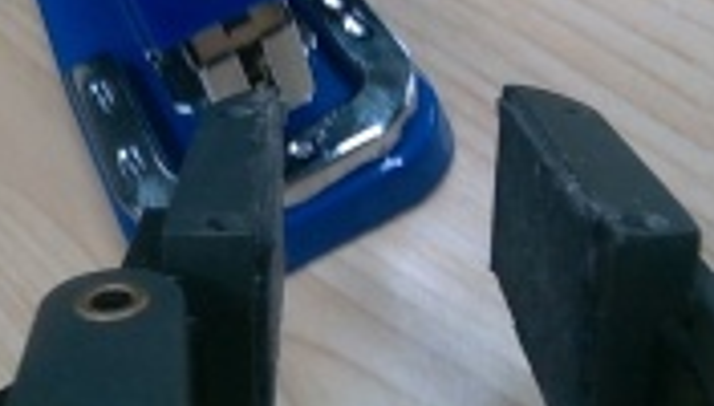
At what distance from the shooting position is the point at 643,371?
0.255 feet

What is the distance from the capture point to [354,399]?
0.132m

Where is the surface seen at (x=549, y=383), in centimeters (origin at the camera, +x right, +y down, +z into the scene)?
(1.8, 1.7, 8.7)

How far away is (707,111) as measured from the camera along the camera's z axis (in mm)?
150

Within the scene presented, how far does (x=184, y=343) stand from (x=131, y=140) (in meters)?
0.085

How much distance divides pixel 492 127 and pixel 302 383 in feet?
0.182

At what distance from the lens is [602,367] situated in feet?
0.255

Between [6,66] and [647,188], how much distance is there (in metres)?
0.148

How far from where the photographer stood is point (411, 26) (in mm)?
172

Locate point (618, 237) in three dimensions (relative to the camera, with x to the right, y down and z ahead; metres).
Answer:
(0.021, 0.003, 0.073)

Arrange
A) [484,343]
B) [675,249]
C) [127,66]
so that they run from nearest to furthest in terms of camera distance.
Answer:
[675,249], [484,343], [127,66]

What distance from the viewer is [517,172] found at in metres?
0.092

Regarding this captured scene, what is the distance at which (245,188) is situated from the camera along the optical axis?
80 mm

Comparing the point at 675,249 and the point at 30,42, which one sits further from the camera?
the point at 30,42

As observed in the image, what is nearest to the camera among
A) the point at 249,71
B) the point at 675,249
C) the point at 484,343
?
the point at 675,249

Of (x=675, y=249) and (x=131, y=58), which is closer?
(x=675, y=249)

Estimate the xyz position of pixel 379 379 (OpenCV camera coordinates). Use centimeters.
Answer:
(0.3, 2.6, 13.3)

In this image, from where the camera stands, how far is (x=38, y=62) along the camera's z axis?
7.19 inches

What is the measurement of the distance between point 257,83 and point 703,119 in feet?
0.256

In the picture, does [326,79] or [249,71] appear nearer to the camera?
[249,71]

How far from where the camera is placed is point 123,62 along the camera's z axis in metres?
0.157

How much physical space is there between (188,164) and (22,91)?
110 millimetres

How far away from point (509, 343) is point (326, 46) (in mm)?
58
